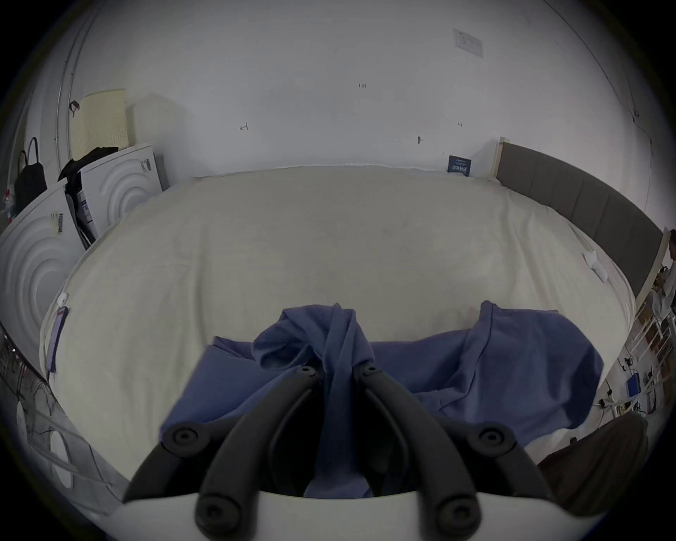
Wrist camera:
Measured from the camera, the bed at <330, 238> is 324 millimetres away.
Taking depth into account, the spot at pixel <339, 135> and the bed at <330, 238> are 907 millimetres apart.
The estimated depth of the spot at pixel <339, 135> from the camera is 923 millimetres.
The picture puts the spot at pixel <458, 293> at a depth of 232 millimetres.
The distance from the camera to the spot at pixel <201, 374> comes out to 139 millimetres.
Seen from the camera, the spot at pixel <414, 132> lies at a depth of 912 millimetres.
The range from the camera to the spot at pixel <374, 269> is 266 millimetres.
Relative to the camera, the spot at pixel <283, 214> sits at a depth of 402 millimetres.
